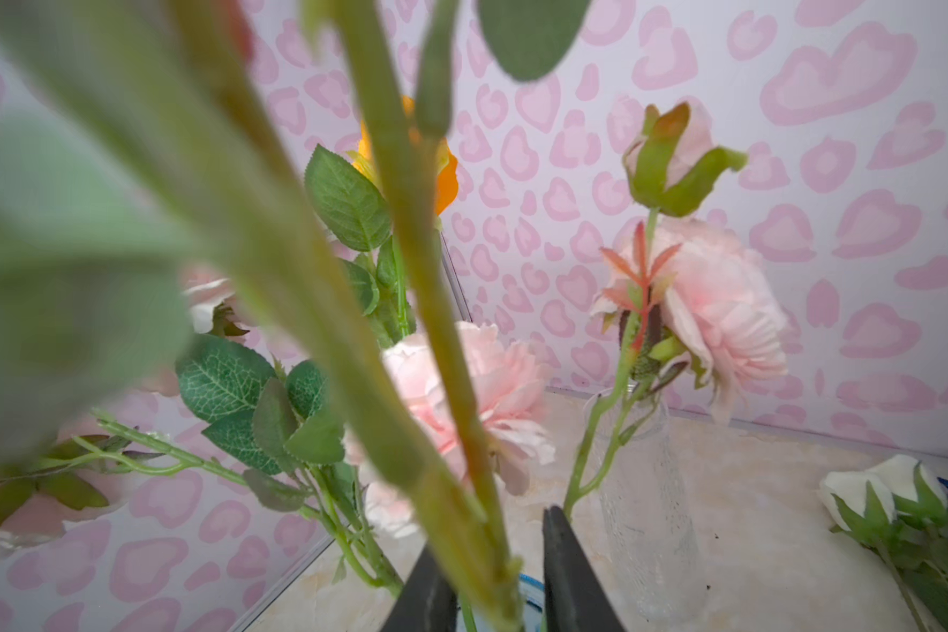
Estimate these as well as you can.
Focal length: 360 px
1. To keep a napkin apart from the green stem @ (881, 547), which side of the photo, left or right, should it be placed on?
Left
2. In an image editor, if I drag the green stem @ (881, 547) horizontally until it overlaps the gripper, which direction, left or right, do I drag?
Left
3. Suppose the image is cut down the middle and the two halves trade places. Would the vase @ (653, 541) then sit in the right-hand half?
No
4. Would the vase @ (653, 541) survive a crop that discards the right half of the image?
No
